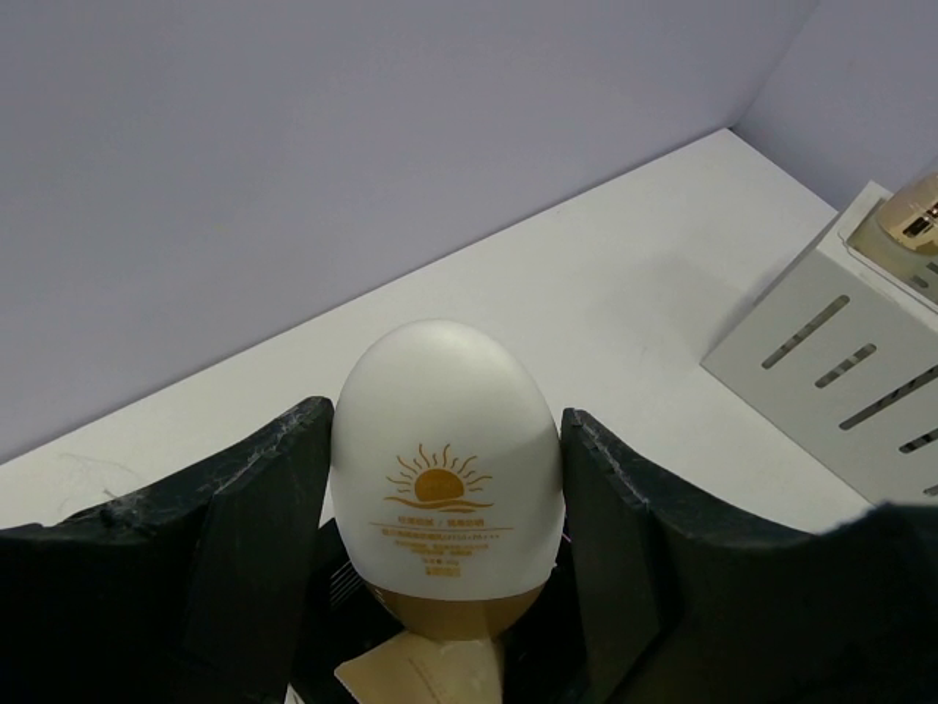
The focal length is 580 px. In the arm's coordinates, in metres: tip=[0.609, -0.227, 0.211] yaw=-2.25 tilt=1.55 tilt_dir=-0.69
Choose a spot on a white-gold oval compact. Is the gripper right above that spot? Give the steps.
White-gold oval compact: at (447, 475)
Going straight down, the gripper lands at: (445, 421)
Error right in the image ≈ -0.001 m
Error up in the image ≈ -0.018 m
Image right, in the arm's axes = (cos(yaw), sin(yaw)) = (cos(-2.25), sin(-2.25)) = (-0.628, -0.778)
Image up, in the arm's axes = (-sin(yaw), cos(yaw)) = (0.778, -0.628)
Move = error right × image right + error up × image up = -0.001 × (-0.628, -0.778) + (-0.018) × (0.778, -0.628) = (-0.013, 0.012) m
Target = tip + move = (0.609, -0.227) + (-0.013, 0.012) = (0.596, -0.215) m
Length of the move = √((-0.013)² + 0.012²) = 0.018 m
Lined up (within 0.02 m)? 0.018 < 0.02, so yes
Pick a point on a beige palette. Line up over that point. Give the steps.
Beige palette: at (427, 676)
Going straight down, the gripper lands at: (445, 421)
Error right in the image ≈ 0.004 m
Error up in the image ≈ -0.052 m
Image right, in the arm's axes = (cos(yaw), sin(yaw)) = (cos(-2.25), sin(-2.25)) = (-0.628, -0.778)
Image up, in the arm's axes = (-sin(yaw), cos(yaw)) = (0.778, -0.628)
Move = error right × image right + error up × image up = 0.004 × (-0.628, -0.778) + (-0.052) × (0.778, -0.628) = (-0.043, 0.030) m
Target = tip + move = (0.609, -0.227) + (-0.043, 0.030) = (0.566, -0.197) m
Length of the move = √((-0.043)² + 0.030²) = 0.052 m
Lined up before the move (within 0.02 m)? 0.052 ≥ 0.02, so no
